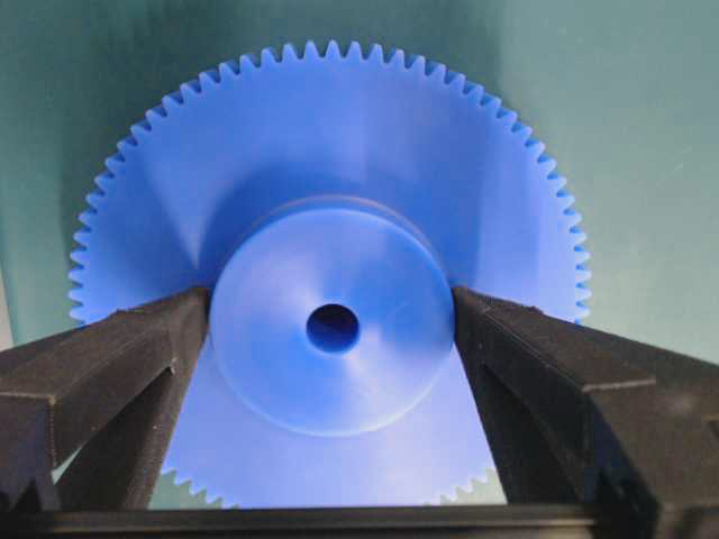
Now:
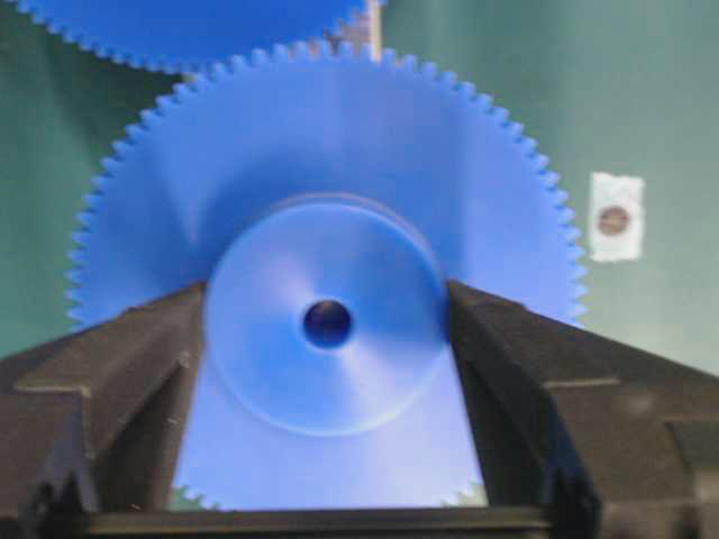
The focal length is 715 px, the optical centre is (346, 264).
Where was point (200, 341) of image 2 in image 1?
moved
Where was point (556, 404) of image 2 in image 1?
on the gripper
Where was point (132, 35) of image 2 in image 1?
out of view
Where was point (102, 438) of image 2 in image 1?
on the gripper
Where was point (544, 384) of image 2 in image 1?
on the gripper
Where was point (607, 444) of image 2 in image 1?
on the gripper
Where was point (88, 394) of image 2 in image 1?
on the gripper
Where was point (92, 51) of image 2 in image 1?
out of view
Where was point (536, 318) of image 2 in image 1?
on the gripper
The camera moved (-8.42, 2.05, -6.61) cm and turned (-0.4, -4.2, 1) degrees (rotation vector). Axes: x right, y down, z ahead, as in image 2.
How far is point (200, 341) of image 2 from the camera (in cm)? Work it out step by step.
In image 1: it moved, so can't triangulate
Estimated depth ≈ 15.4 cm
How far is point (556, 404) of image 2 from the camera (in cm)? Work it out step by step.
In image 1: it moves with the camera, so can't triangulate
Estimated depth ≈ 9.6 cm
